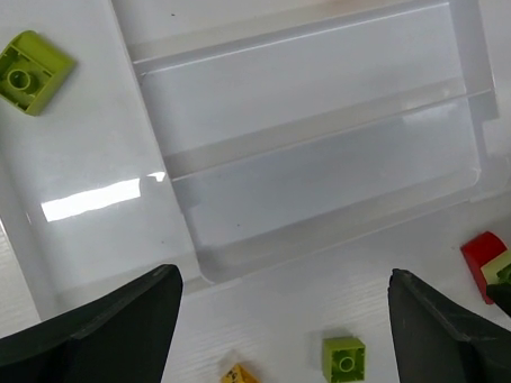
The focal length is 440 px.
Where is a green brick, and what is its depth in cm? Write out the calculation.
Location: (343, 353)
Endpoints: (344, 338), (344, 382)
Size in pixels = 382 - 338 = 44 px
Physical size ≈ 3.7 cm
Depth = focal length · physical size / size in pixels = 440 · 3.7 / 44 = 37.0 cm
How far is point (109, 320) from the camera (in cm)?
9.7
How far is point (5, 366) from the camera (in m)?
0.07
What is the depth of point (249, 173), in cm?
34.6
